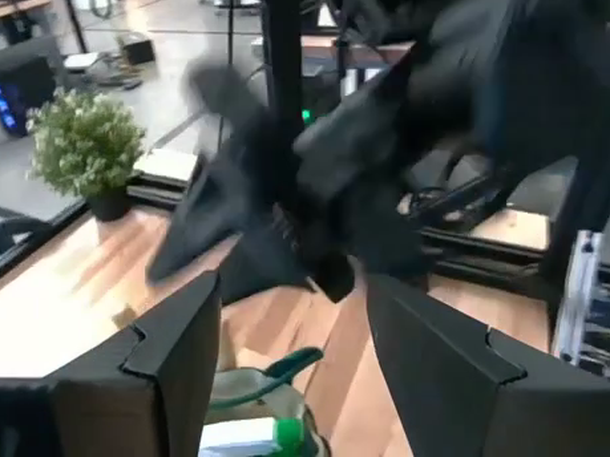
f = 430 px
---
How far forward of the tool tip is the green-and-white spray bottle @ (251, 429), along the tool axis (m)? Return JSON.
{"result_m": 0.111}
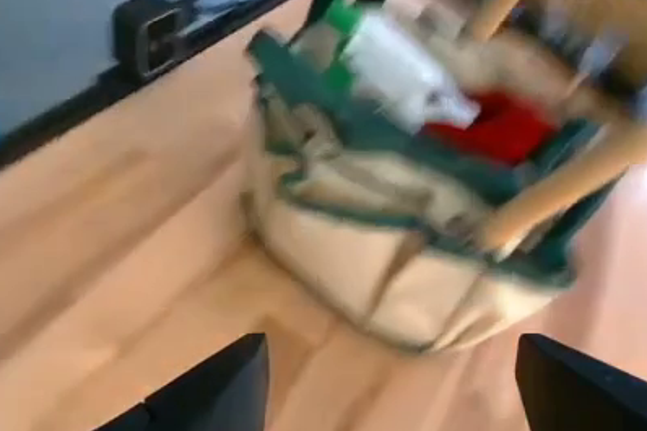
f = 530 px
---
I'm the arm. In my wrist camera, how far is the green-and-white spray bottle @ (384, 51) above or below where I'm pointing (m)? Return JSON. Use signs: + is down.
{"down_m": -0.061}
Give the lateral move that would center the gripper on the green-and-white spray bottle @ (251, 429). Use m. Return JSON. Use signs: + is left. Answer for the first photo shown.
{"left_m": 0.012}
